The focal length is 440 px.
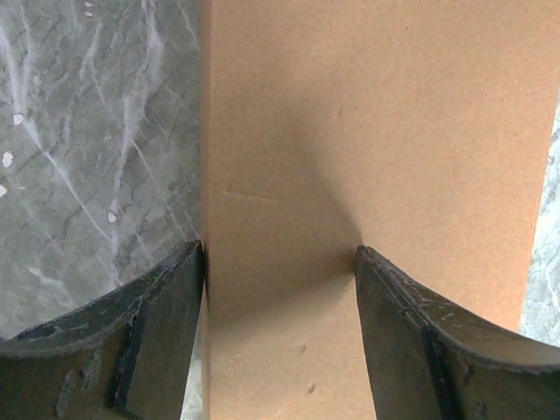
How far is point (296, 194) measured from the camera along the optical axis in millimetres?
137

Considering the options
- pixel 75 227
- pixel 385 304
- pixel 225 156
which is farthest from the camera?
pixel 75 227

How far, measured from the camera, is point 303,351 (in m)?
0.15

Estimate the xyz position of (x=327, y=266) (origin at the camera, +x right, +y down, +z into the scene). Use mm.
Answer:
(16, 19, 147)

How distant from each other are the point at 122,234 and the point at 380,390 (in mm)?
101

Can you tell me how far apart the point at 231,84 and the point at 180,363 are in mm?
77

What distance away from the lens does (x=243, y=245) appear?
5.37 inches

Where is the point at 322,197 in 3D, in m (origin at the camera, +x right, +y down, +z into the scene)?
(0.014, -0.004, 0.140)

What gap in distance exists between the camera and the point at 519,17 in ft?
0.48

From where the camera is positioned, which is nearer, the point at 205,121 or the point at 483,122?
the point at 205,121

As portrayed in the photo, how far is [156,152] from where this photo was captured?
6.02 inches

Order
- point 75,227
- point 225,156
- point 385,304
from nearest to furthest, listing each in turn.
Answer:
point 385,304
point 225,156
point 75,227

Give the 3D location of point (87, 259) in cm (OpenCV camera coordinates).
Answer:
(-6.8, 1.7, 15.5)

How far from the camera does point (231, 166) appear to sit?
0.425ft

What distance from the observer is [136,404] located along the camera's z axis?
0.08m

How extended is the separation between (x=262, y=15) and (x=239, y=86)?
2.1 cm

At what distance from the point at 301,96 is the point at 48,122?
82 millimetres

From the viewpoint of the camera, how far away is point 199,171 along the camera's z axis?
0.518 feet

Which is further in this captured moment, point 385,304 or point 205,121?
point 205,121

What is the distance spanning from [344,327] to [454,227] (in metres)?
0.05

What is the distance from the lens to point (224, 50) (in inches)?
4.74

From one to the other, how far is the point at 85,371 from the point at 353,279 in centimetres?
10.3

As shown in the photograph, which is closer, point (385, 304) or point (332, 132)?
point (385, 304)
